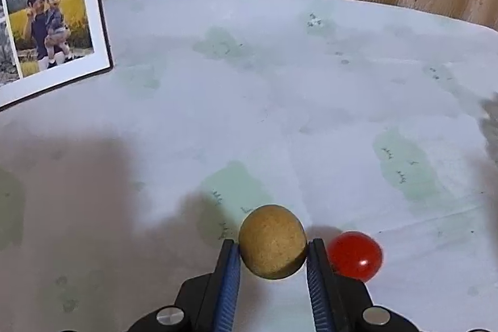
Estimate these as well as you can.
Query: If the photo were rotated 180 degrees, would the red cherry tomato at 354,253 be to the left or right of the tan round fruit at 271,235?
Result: Left.
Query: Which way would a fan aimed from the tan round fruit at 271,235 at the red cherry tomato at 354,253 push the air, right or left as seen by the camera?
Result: Right.
